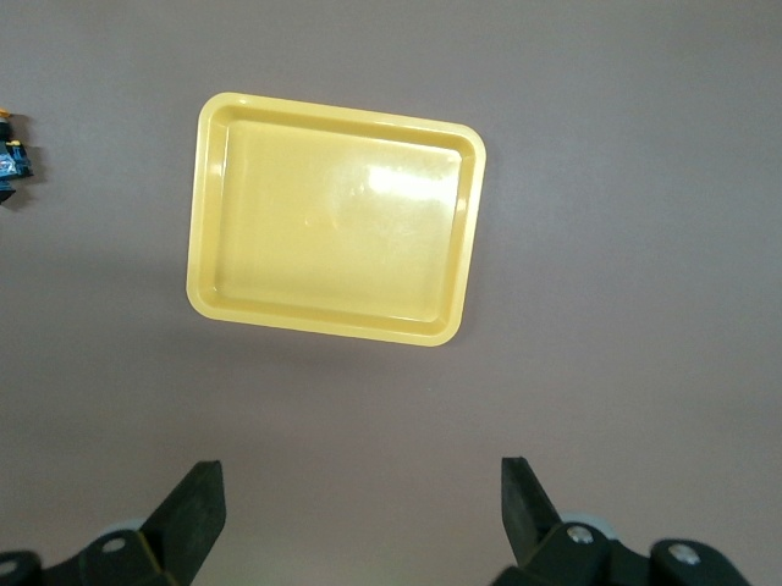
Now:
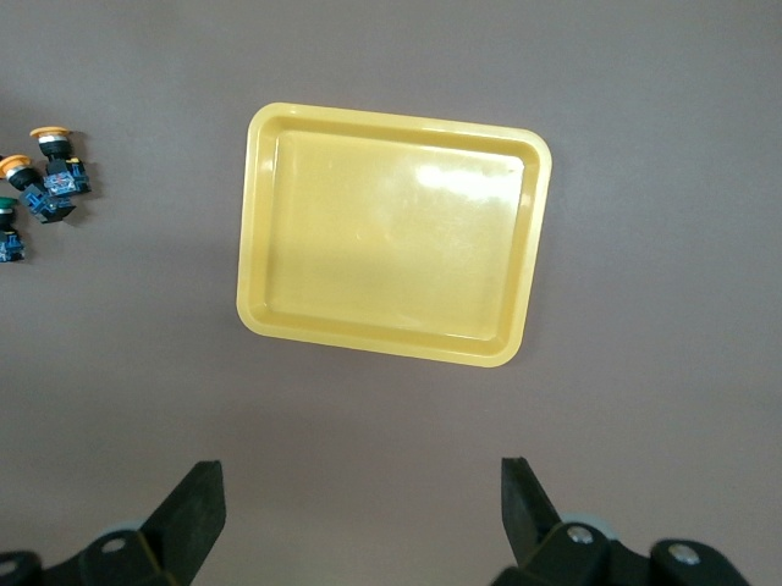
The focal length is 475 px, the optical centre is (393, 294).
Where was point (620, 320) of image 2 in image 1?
[549, 301]
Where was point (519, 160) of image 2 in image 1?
[457, 153]
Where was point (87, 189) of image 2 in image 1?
[29, 173]
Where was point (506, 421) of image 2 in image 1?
[448, 398]
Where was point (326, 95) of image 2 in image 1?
[276, 88]
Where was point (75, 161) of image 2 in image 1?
[16, 144]
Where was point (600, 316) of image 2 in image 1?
[532, 298]
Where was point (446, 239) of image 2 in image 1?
[391, 226]
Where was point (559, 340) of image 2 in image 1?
[495, 320]
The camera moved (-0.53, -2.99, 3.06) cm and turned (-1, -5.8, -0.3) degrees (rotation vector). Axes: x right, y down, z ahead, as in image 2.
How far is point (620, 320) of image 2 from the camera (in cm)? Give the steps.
Match in image 1: (549, 301)
Lens distortion: small
With the camera's turn undone = (549, 301) rotated by (1, 5.8, 0.3) degrees = (604, 294)
Disparity in y = 294 - 320 = -26 px
Pixels from centre = 294 - 294 = 0 px
Depth = (focal length * move down - pixels from centre * move ahead) / disparity = (475 * (-2.99) - 0 * 3.06) / (-26) = (-1420.25 - 0) / (-26) = -1420.25 / (-26) = 54.6 cm
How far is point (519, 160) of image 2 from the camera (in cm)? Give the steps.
Match in image 1: (457, 153)
Lens distortion: small
With the camera's turn undone = (457, 153) rotated by (1, 5.8, 0.3) degrees = (508, 142)
Disparity in y = 142 - 160 = -18 px
Pixels from centre = 142 - 294 = -152 px
Depth = (focal length * move down - pixels from centre * move ahead) / disparity = (475 * (-2.99) - (-152) * 3.06) / (-18) = (-1420.25 - (-465.12)) / (-18) = -955.13 / (-18) = 53.1 cm
